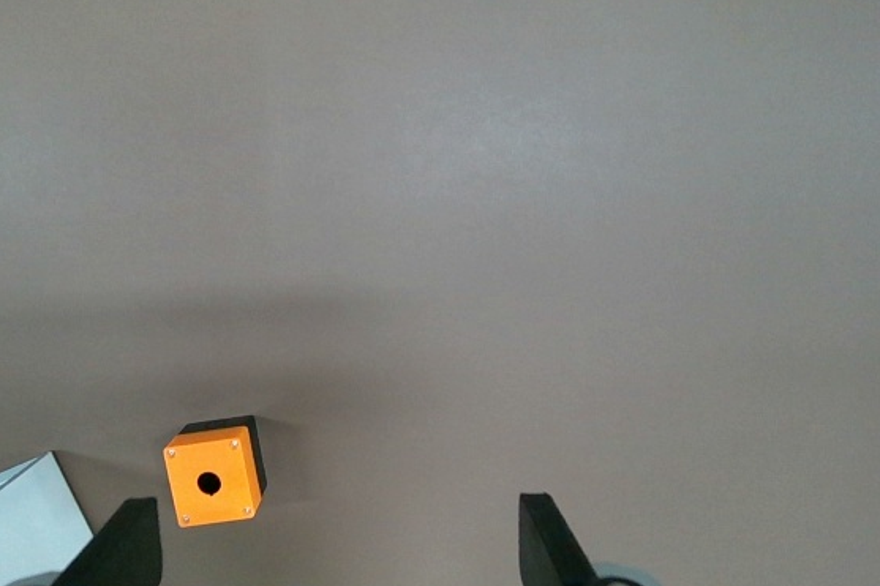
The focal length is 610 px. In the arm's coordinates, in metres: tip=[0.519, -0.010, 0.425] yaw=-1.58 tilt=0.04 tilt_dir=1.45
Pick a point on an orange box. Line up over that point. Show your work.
Orange box: pixel (212, 458)
Going straight down, the gripper lands at: (382, 295)
Offset right in the image: about -0.154 m
Offset up in the image: about -0.138 m
Image right, in the arm's axes = (cos(yaw), sin(yaw)) = (cos(-1.58), sin(-1.58)) = (-0.009, -1.000)
Image up, in the arm's axes = (-sin(yaw), cos(yaw)) = (1.000, -0.009)
Move = offset right * image right + offset up * image up = -0.154 * (-0.009, -1.000) + (-0.138) * (1.000, -0.009) = (-0.137, 0.155) m
Goal = tip + move = (0.519, -0.010) + (-0.137, 0.155) = (0.382, 0.145) m
Length of the move = sqrt((-0.137)^2 + 0.155^2) = 0.207 m
Lined up before moving (within 0.02 m)? 0.207 >= 0.02, so no
